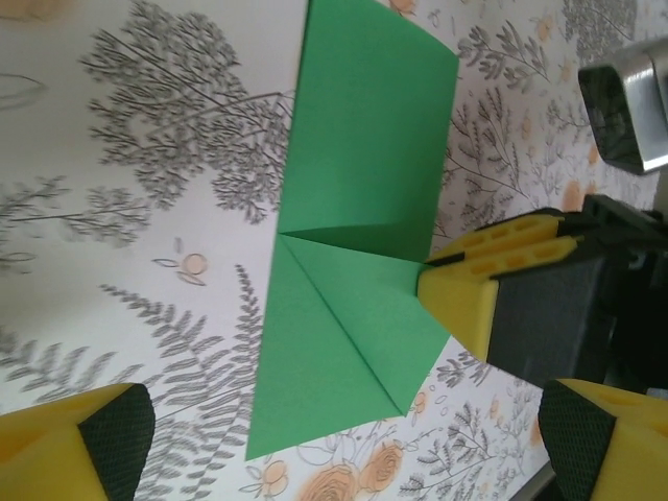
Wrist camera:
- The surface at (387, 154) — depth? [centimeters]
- Around 18.8 cm
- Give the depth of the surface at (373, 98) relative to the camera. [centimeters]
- Around 17.6 cm
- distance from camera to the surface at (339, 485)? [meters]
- Around 0.202 m
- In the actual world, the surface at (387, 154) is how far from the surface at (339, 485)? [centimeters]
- Around 16.4 cm
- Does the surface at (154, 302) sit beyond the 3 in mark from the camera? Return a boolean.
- True
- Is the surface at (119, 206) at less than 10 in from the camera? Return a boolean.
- True
